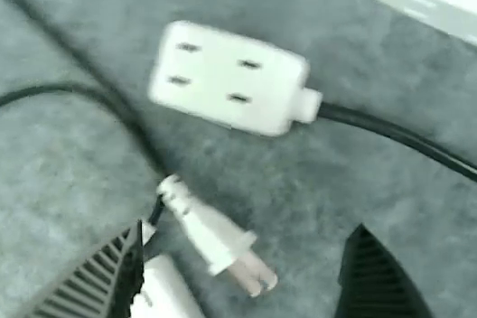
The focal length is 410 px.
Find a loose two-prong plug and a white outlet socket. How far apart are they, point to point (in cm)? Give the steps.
Loose two-prong plug: at (215, 240), depth ≈ 14.0 cm
White outlet socket: at (229, 79), depth ≈ 13.9 cm
Offset across the image ≈ 5.5 cm
Depth offset = 14.0 − 13.9 = 0.1 cm
Straight-line distance = √(offset across the image² + depth offset²) = √(5.5² + 0.1²) = 5.5 cm
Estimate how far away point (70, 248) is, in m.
0.174
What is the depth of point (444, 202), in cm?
14.4
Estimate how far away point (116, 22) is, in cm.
17.0
